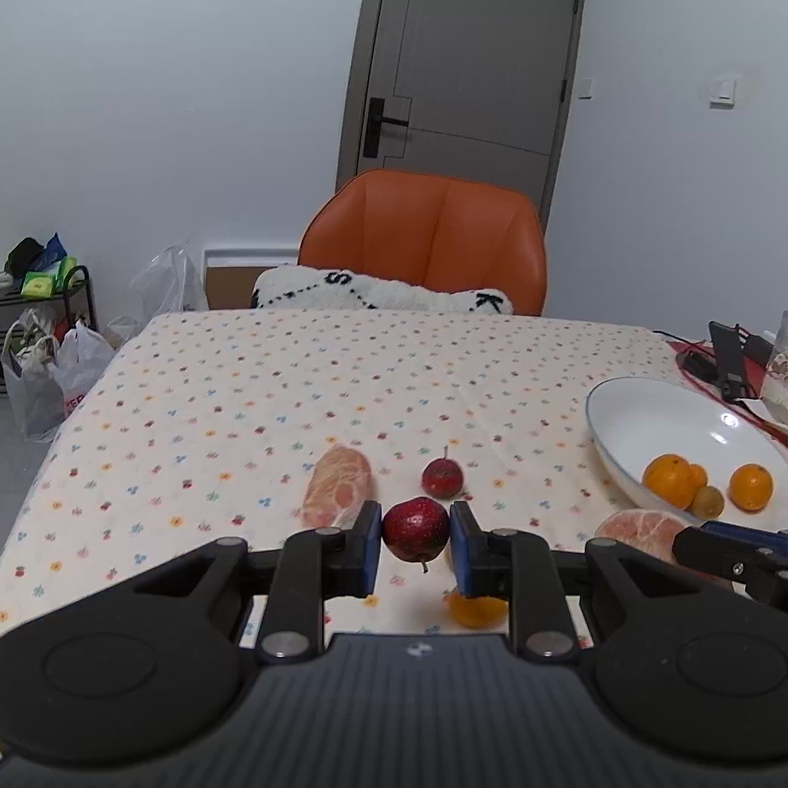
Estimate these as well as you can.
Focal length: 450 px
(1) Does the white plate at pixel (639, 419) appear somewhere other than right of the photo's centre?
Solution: no
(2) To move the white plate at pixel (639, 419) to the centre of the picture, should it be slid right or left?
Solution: left
